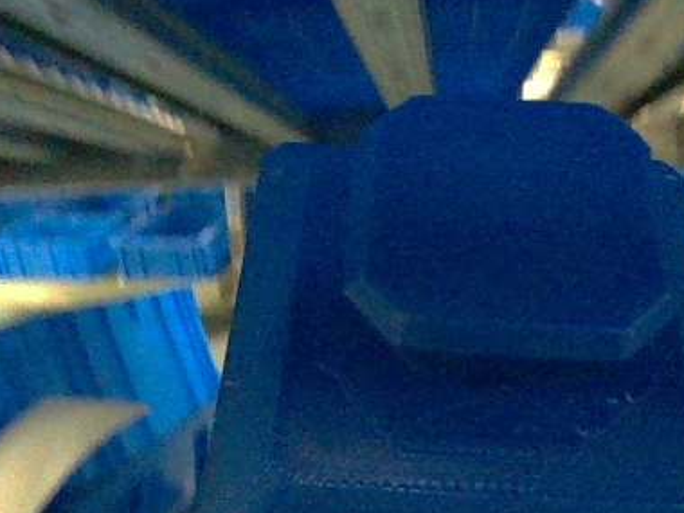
Prompt: Pixel <260, 470> is how far from the camera?
Response: 62 millimeters

Prompt: What depth would a depth sensor at the camera report for pixel <540, 449>?
Response: 62 millimeters

Prompt: From this vantage point, how far off is pixel <526, 479>?
Response: 61 millimeters

